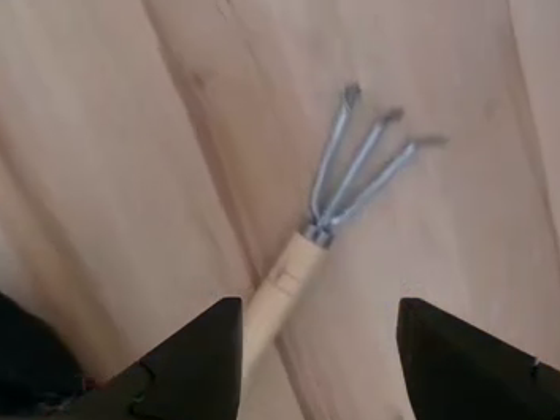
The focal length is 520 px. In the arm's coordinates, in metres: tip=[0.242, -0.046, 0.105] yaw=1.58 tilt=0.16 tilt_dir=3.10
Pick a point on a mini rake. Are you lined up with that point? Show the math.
Mini rake: at (324, 217)
Where the gripper would land: (300, 233)
Gap right in the picture ≈ 0.011 m
Gap up in the picture ≈ 0.006 m
Picture right, in the arm's axes = (cos(yaw), sin(yaw)) = (cos(1.58), sin(1.58)) = (-0.009, 1.000)
Picture up, in the arm's axes = (-sin(yaw), cos(yaw)) = (-1.000, -0.009)
Move = gap right * picture right + gap up * picture up = 0.011 * (-0.009, 1.000) + 0.006 * (-1.000, -0.009) = (-0.006, 0.011) m
Target = tip + move = (0.242, -0.046) + (-0.006, 0.011) = (0.236, -0.035) m
Distance to move = sqrt((-0.006)^2 + 0.011^2) = 0.013 m
Lined up (within 0.02 m)? 0.013 < 0.02, so yes
